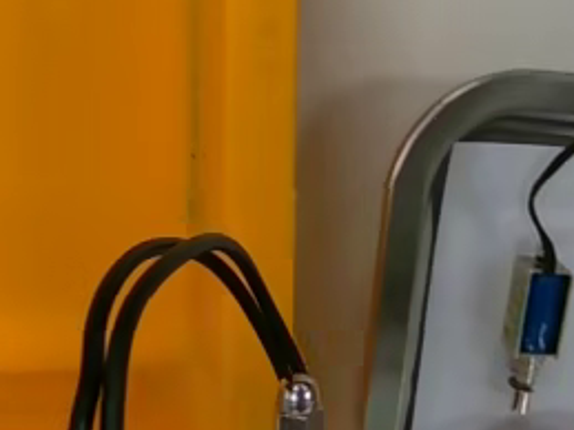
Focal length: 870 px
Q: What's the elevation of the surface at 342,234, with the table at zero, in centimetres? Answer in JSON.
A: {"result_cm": 0.0}
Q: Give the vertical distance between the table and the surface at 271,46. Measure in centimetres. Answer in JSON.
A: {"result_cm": 6.6}
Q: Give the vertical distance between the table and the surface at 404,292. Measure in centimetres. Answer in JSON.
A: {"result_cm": 2.8}
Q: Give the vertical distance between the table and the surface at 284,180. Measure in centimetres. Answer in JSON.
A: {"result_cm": 6.5}
